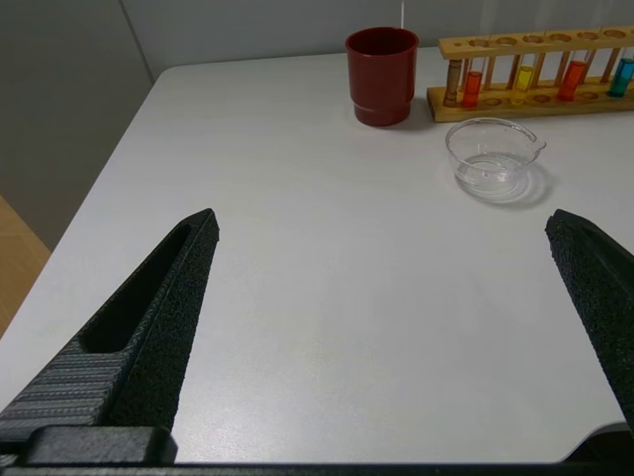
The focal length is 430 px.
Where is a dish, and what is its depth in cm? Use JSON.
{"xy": [493, 156], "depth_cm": 45.3}
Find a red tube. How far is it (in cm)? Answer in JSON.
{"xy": [471, 90], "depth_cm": 49.6}
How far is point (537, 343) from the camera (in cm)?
30.4
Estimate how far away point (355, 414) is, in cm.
27.7
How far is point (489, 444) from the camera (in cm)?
25.9
